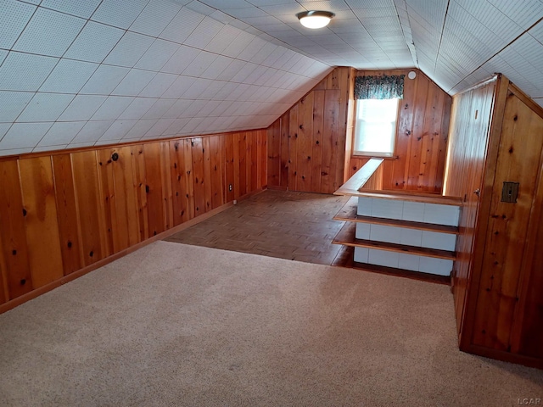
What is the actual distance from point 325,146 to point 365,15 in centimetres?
352

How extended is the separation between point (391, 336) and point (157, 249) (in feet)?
7.79

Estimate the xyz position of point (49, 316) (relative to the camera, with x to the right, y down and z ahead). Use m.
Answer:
(-1.47, 0.75, 2.60)

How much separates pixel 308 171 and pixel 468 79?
12.3 feet

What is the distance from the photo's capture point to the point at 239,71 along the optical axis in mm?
3787

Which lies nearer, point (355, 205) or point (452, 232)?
point (452, 232)

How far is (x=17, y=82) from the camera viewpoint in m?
2.05

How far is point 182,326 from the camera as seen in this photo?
2496mm

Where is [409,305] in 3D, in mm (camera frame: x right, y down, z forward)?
(978, 725, 2783)

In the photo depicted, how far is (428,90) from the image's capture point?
581 cm

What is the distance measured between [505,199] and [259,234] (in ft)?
8.86

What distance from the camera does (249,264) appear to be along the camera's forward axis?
349 cm

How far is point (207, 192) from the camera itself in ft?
16.5

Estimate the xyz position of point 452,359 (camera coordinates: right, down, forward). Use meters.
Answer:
(1.01, 0.88, 2.20)

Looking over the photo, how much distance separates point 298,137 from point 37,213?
14.3 ft

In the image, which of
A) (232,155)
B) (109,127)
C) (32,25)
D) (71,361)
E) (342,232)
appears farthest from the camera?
(232,155)

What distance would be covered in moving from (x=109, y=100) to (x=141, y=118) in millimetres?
575

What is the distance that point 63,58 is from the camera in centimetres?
212

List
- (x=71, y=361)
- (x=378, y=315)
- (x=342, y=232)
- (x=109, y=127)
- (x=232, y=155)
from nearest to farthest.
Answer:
1. (x=71, y=361)
2. (x=378, y=315)
3. (x=109, y=127)
4. (x=342, y=232)
5. (x=232, y=155)

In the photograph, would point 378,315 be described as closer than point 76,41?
No

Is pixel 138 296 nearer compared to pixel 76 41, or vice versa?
pixel 76 41

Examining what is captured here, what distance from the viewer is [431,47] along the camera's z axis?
9.48ft

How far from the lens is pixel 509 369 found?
2.13 metres
